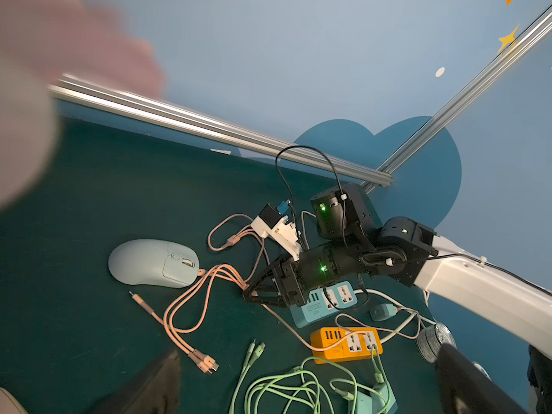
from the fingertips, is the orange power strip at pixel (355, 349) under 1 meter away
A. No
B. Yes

B

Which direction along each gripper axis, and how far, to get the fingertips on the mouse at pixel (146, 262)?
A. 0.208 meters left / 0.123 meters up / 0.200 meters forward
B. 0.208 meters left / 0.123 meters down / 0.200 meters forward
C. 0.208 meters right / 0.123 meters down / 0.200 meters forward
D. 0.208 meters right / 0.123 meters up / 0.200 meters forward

B

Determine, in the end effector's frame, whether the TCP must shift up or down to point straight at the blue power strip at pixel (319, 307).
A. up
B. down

B

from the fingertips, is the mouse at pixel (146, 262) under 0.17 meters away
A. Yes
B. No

B

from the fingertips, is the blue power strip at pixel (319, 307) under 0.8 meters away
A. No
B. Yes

B

